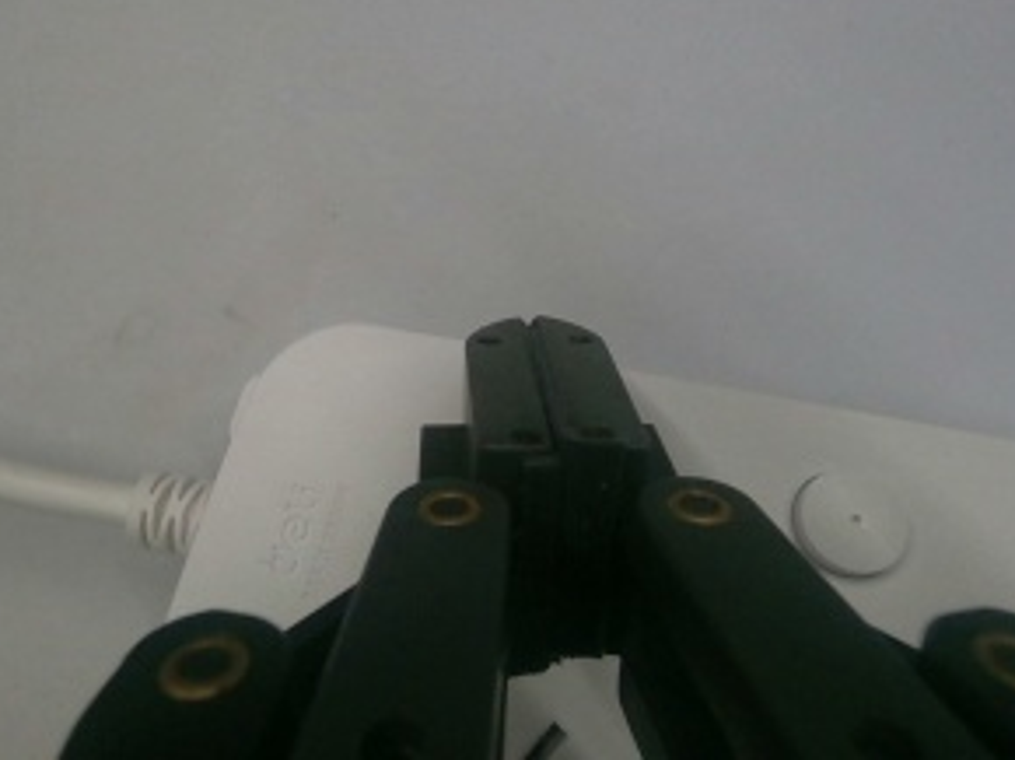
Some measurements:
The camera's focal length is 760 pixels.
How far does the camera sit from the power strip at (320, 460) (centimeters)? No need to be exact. About 11 centimeters
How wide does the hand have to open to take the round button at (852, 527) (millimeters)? About 15 millimeters
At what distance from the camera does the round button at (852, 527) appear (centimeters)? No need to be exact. About 10 centimeters
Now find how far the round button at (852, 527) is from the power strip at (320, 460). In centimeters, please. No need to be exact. About 7 centimeters
